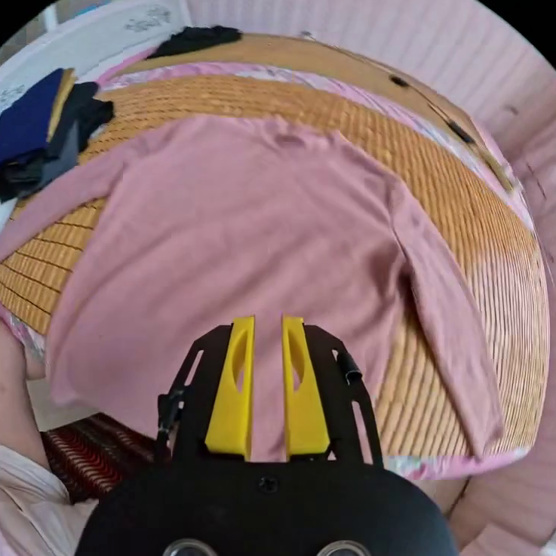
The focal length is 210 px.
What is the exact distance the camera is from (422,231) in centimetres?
33.4

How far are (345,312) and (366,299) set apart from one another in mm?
38

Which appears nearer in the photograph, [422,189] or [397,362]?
[397,362]

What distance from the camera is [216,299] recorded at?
25.4 cm

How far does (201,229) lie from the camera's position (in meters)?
0.29

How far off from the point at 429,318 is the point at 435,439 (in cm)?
20.9

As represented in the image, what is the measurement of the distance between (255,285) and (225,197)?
0.15m

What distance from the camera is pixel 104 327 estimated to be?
0.737ft

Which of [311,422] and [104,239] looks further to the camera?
[104,239]

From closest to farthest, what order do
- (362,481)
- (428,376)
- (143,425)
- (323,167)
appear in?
(362,481)
(143,425)
(428,376)
(323,167)

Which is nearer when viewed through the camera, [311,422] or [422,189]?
[311,422]

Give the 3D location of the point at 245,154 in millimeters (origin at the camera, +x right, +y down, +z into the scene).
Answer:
(-56, -226, 354)

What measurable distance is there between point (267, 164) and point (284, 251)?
177 millimetres

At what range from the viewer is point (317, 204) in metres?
0.33

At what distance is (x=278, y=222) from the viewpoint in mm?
307

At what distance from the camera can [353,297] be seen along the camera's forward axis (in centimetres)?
27.4

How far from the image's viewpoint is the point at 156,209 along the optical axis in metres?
0.29

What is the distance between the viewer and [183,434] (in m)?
0.05

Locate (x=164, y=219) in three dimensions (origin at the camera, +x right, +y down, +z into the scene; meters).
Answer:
(-0.166, -0.093, 0.288)

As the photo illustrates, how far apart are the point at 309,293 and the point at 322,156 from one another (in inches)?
10.53

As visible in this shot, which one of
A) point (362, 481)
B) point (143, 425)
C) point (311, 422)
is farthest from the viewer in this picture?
point (143, 425)

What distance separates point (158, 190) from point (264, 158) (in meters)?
0.19

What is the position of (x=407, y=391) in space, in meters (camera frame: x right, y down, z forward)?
(0.194, 0.157, 0.247)
